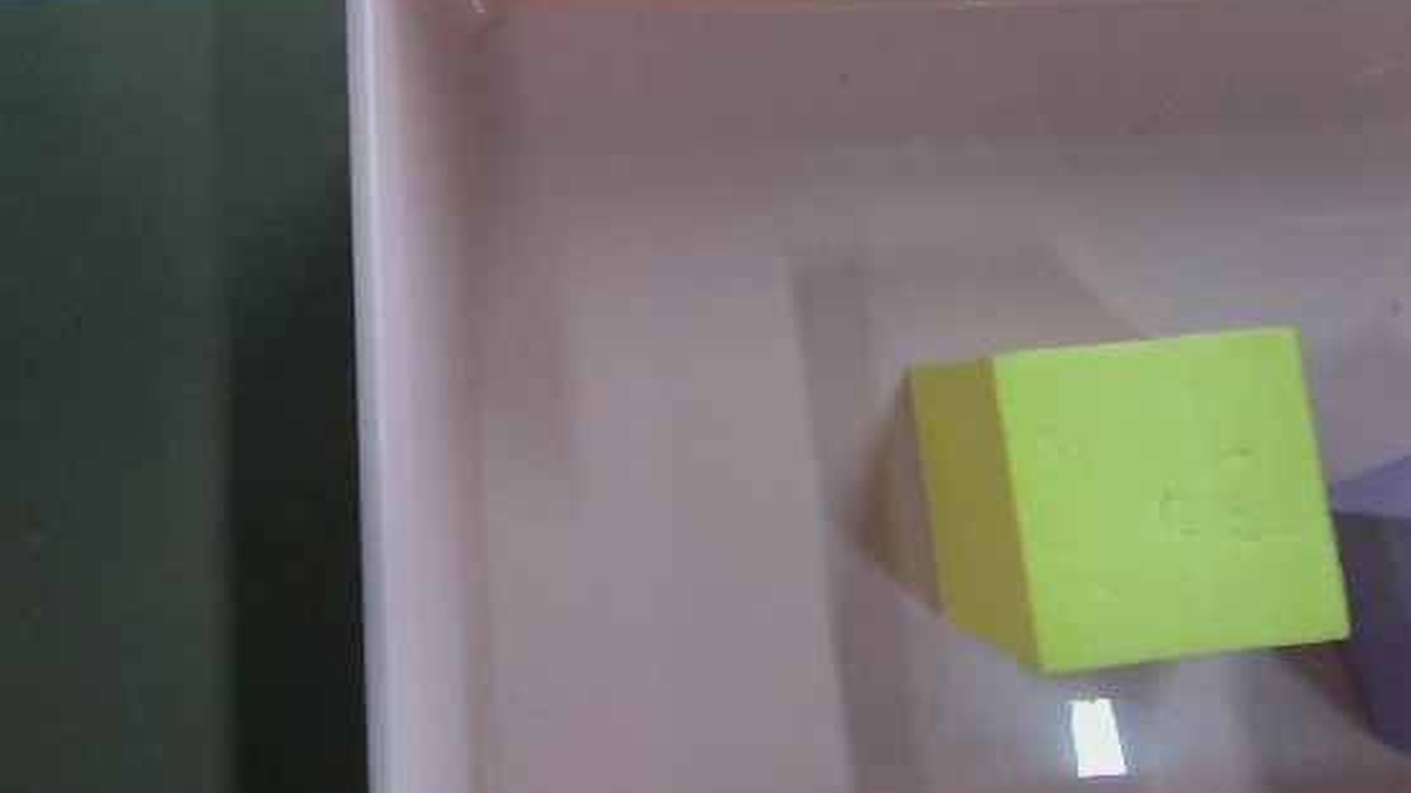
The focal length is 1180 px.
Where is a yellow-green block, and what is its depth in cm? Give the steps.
Pixel: (1132, 499)
Edge pixels: (933, 524), (1321, 477)
Span in the image = √((1321 − 933)² + (524 − 477)²) = 391 px
Actual span ≈ 8.2 cm
Distance = focal length × actual span ÷ span in the image = 1180 × 8.2 ÷ 391 = 24.7 cm
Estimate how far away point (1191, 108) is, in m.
0.309
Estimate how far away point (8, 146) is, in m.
0.290
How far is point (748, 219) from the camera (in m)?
0.296
